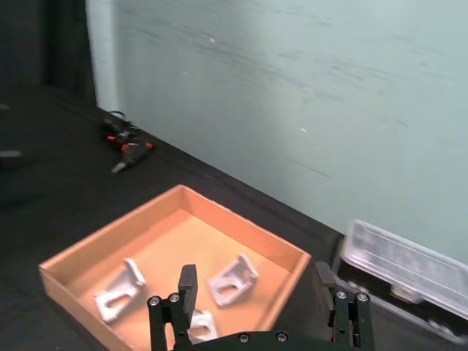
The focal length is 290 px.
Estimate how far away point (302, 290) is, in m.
0.348
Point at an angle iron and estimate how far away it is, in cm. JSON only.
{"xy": [233, 278], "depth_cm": 32.7}
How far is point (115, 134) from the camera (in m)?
0.524
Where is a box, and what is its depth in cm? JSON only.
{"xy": [110, 238], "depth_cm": 32.3}
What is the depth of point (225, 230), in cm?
40.1
